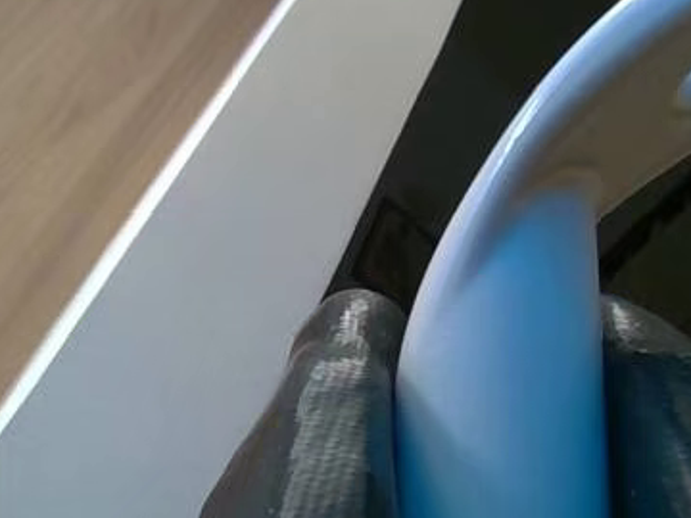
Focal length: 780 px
- From this vantage point, how far off is the point at <622, 66> in m? Tell me briefly.
- Looks like 0.068 m.
- Which of the point at <507, 175> and the point at <402, 81> is at the front, depth-wise? Answer in a sentence.
- That would be the point at <507, 175>.
- Where along the depth axis is the point at <630, 388>, counting from the camera in m? Answer in a sentence.
- The camera is 0.069 m from the point at <630, 388>.
- I want to know how far the point at <465, 323> is from the camera. (Unit: m) Tell me briefly.
- Approximately 0.072 m.
- How far off is the point at <423, 367> from whoever took this picture in m? Tell me briefly.
- Maybe 0.072 m.
